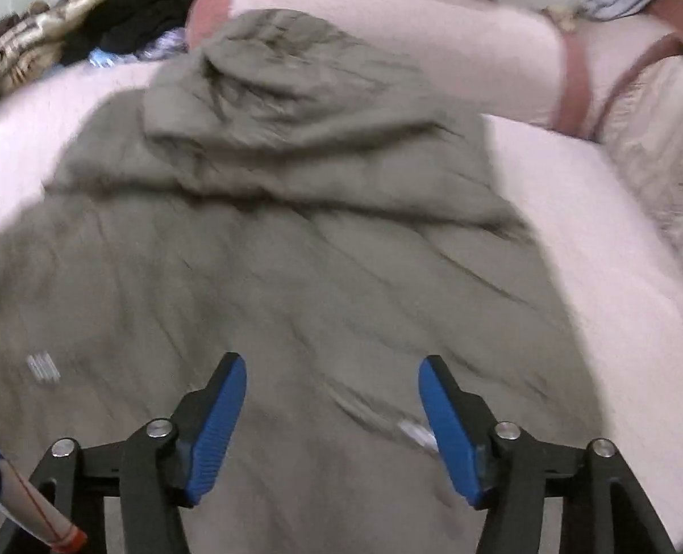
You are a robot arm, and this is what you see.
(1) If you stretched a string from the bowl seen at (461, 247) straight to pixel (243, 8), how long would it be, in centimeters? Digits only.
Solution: no bowl in this image
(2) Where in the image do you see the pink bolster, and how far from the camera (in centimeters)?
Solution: (394, 30), 49.0cm
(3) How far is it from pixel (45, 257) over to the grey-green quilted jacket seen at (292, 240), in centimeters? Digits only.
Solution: 20.1
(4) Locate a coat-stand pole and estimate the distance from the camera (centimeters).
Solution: coat-stand pole not found
